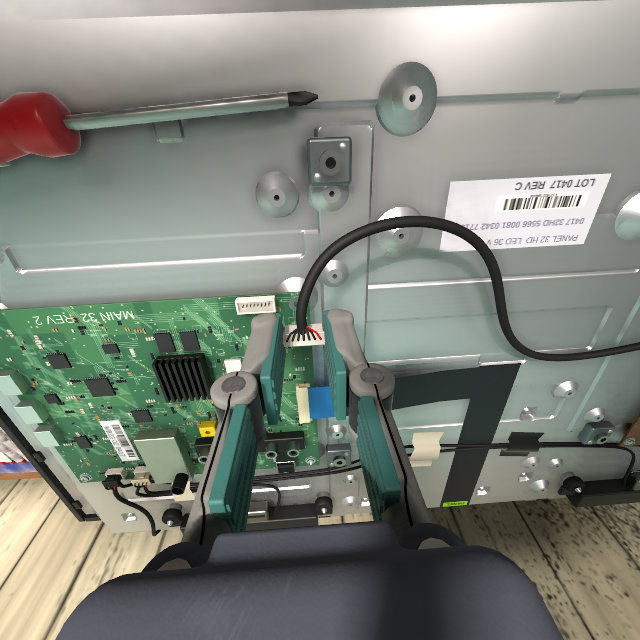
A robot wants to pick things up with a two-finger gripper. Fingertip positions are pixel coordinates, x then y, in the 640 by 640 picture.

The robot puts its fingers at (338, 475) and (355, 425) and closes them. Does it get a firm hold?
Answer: Yes

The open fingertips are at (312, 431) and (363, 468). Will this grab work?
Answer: No

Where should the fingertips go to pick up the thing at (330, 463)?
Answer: [[333, 431], [340, 470]]

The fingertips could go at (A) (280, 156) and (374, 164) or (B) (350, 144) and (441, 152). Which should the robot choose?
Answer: A

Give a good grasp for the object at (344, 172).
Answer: [[283, 177], [373, 173]]

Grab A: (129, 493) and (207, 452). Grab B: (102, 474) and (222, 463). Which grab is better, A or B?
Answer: A

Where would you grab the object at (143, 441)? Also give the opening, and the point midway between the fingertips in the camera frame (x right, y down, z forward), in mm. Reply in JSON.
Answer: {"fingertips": [[130, 428], [195, 481]], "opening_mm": 70, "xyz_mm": [-112, 100, 226]}

